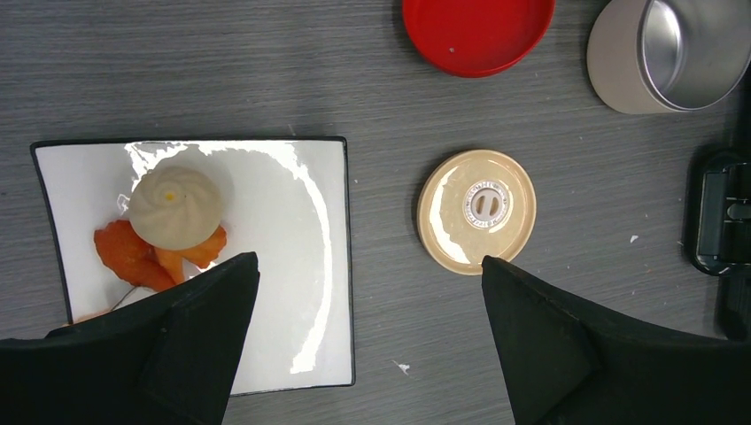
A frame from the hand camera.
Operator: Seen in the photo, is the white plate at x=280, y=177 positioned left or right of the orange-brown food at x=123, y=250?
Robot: right
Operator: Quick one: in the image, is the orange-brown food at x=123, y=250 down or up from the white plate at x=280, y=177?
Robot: down
